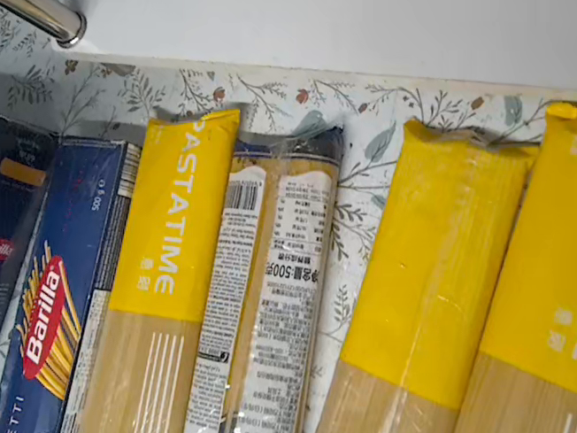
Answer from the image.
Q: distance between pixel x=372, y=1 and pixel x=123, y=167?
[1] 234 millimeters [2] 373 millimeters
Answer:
1
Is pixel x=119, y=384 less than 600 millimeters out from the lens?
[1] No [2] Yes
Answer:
2
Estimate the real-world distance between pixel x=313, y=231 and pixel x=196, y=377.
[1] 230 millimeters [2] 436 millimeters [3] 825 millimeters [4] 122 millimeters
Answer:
4
